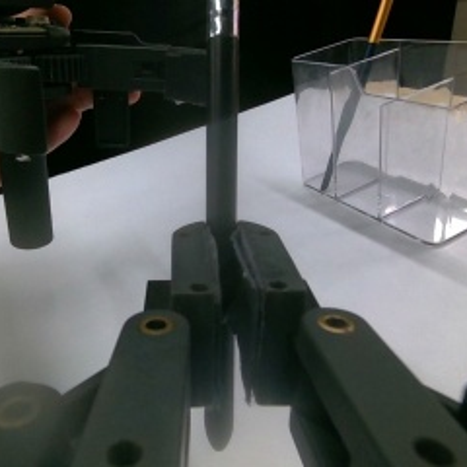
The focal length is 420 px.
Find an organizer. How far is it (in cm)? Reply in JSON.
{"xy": [409, 104], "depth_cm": 22.1}
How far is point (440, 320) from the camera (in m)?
0.20
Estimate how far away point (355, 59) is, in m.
0.30
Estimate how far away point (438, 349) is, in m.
0.19
